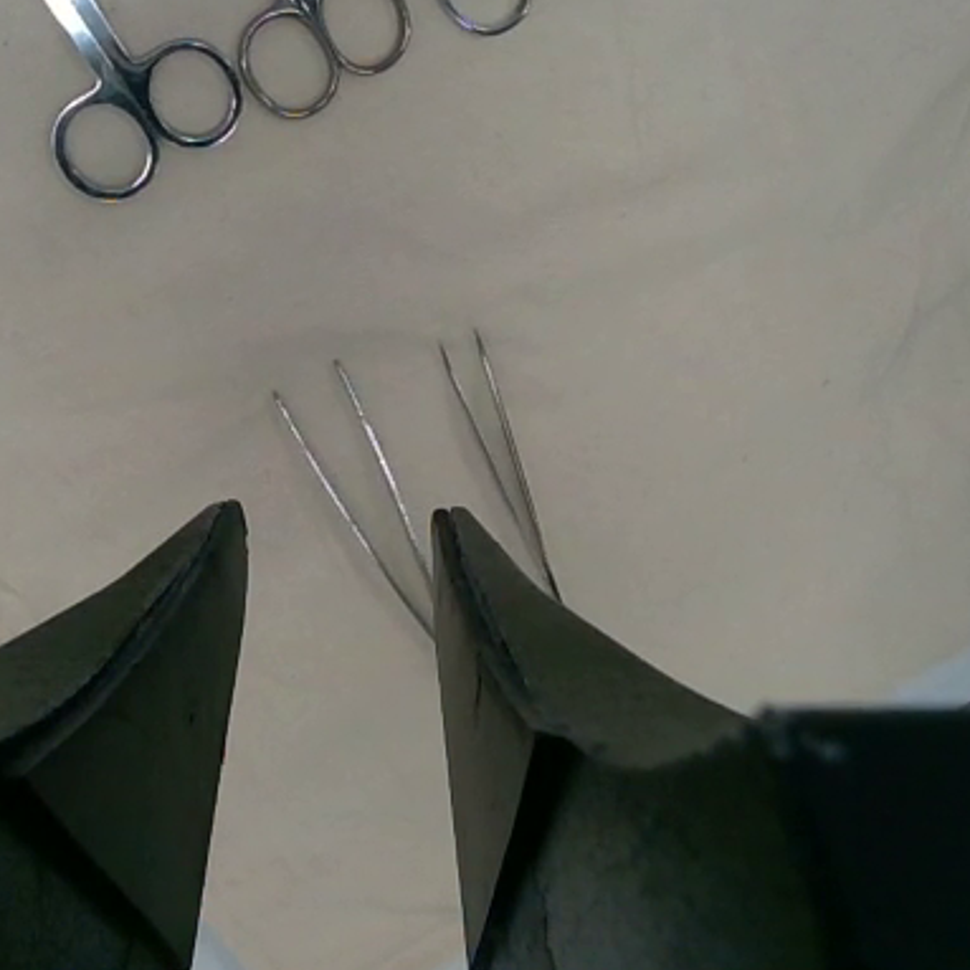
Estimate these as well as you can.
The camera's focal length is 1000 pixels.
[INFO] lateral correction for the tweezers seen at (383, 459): 6 mm right
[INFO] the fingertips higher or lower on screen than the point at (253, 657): higher
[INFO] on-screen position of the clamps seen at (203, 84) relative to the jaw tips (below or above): above
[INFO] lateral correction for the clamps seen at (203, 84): 43 mm left
